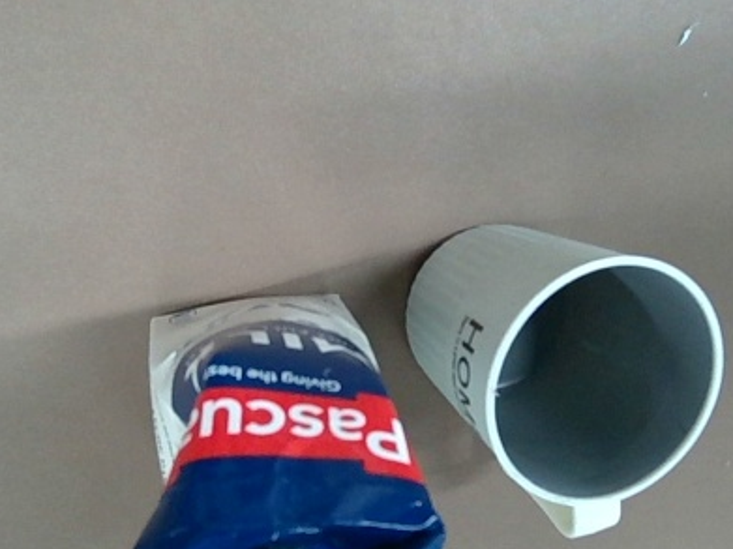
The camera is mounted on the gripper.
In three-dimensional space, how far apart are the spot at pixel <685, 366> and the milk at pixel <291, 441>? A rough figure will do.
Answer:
About 17 cm.
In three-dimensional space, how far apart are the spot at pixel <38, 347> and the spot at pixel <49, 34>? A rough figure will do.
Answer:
About 11 cm.
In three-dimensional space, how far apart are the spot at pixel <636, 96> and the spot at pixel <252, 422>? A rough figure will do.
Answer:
About 24 cm.
